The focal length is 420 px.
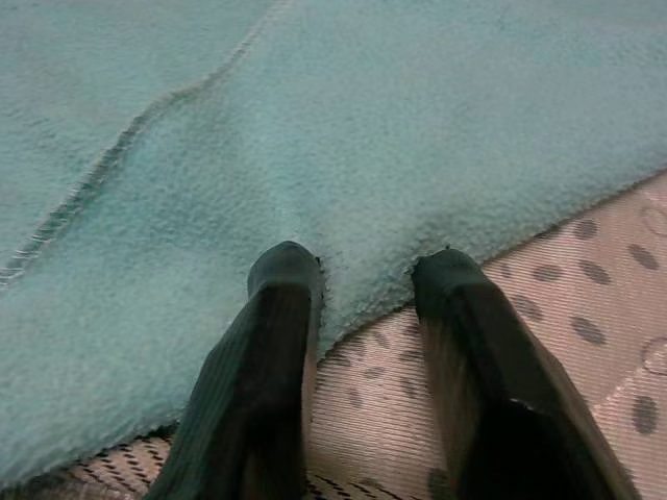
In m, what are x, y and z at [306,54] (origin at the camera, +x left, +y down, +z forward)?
(0.008, -0.058, 0.129)

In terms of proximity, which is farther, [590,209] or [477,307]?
[590,209]

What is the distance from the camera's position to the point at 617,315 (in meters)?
0.10

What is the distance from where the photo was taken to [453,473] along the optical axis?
0.08m

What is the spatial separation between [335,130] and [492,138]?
0.137ft

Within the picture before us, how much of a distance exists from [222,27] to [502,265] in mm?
108

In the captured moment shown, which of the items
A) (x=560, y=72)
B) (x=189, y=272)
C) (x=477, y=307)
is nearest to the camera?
(x=477, y=307)

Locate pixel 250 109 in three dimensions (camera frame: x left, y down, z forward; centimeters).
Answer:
(2.3, -3.8, 11.9)

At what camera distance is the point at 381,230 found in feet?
0.33

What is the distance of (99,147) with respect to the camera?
113mm

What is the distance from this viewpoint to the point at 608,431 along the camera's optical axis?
0.09m

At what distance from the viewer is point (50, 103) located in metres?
0.12

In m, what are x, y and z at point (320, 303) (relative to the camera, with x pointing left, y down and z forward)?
(0.003, 0.012, 0.091)

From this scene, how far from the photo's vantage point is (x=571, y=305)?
9.6 centimetres

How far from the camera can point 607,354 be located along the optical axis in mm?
91

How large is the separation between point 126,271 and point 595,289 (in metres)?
0.11

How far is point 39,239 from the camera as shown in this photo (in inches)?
3.89

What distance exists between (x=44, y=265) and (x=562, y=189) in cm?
12.4

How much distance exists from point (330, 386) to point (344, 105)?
7.5cm

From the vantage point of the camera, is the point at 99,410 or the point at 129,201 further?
the point at 129,201

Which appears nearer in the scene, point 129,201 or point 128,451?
point 128,451

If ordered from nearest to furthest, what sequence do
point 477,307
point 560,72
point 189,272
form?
point 477,307 → point 189,272 → point 560,72
